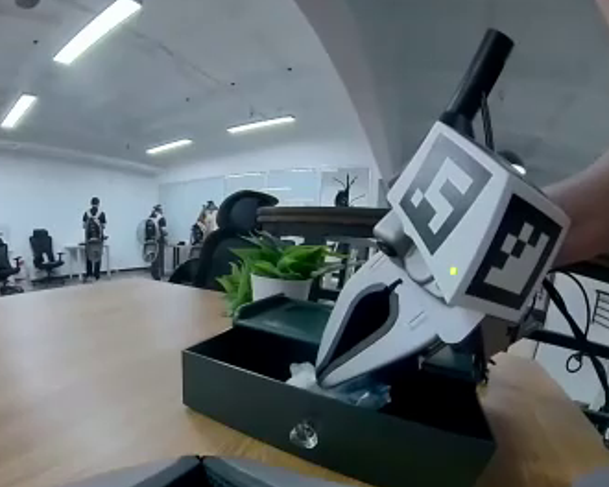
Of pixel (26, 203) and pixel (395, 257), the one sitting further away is pixel (26, 203).
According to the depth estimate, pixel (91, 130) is 15 ft from the camera.
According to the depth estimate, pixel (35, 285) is 12 ft from the camera.
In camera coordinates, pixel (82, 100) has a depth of 13 ft.
